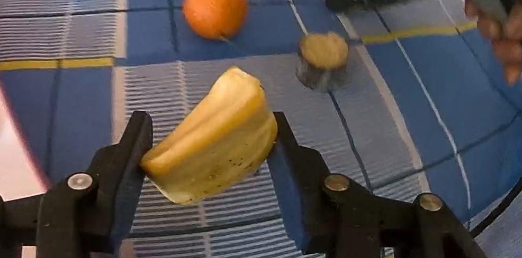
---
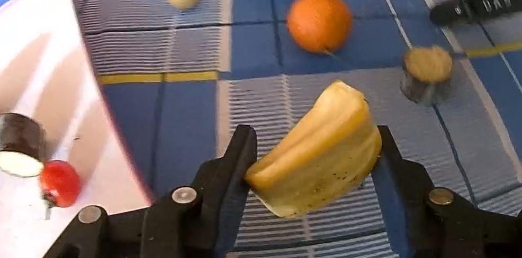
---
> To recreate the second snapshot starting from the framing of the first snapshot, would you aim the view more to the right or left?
left
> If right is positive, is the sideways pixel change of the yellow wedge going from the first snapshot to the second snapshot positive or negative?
positive
